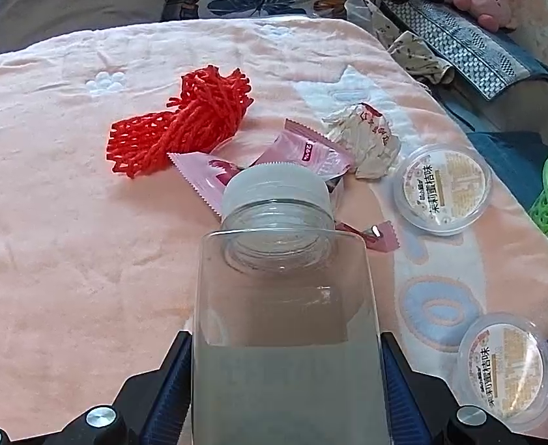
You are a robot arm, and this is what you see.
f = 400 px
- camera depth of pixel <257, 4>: 98.4 centimetres
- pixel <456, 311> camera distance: 23.5 centimetres
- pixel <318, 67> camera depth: 41.1 centimetres
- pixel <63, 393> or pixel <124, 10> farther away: Pixel <124, 10>
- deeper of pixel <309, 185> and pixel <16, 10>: Pixel <16, 10>
